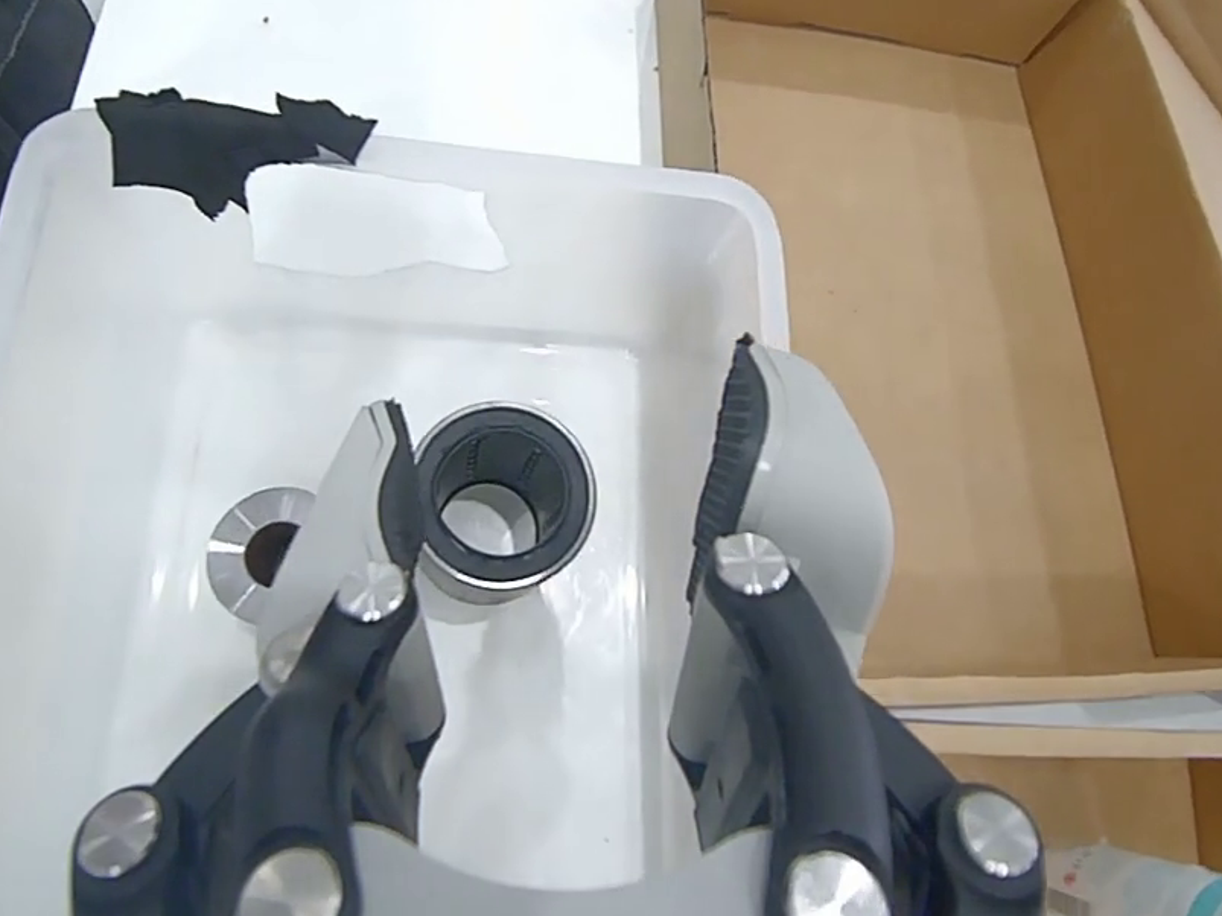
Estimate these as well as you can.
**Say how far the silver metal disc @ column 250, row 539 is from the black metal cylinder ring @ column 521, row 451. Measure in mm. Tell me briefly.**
Straight line: 78 millimeters.

